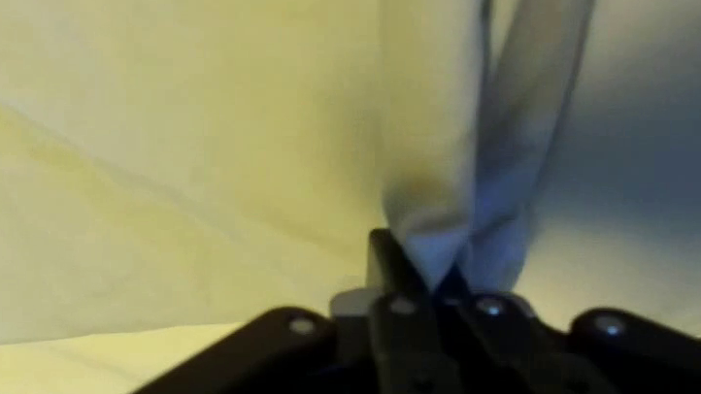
Q: Pick the farther one: point [403, 109] or the towel at [111, 110].
A: the towel at [111, 110]
Q: Of point [402, 344] and point [313, 228], which one is farther from the camera?
A: point [313, 228]
Q: Give me the direct distance from point [313, 228] to the towel at [111, 110].
A: 74 millimeters
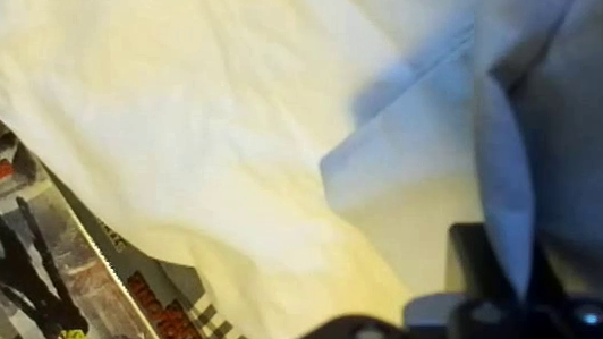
Q: Pick the farther one: point [591, 151] or the white cloth pillow at [137, 16].
A: the white cloth pillow at [137, 16]
Q: Of point [432, 301] and point [33, 272], which one is farther from the camera?
A: point [33, 272]
Q: Give me the direct distance from point [432, 301] to the white cloth pillow at [137, 16].
A: 157 millimeters
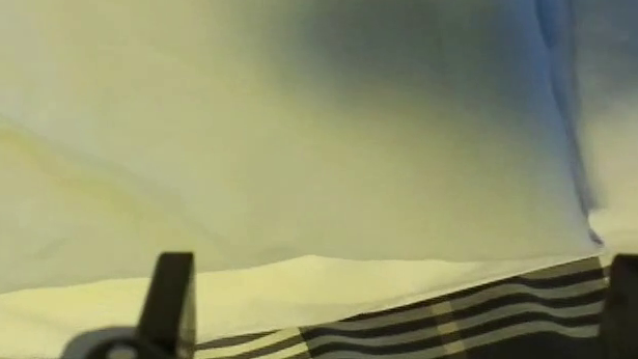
Q: Pick the farther one: point [373, 100] or point [304, 330].
A: point [304, 330]
Q: Of the towel at [50, 90] and point [435, 266], which one is farther from the camera?
A: point [435, 266]
Q: Give me the direct distance from point [207, 162] to the towel at [50, 90].
A: 63 millimeters
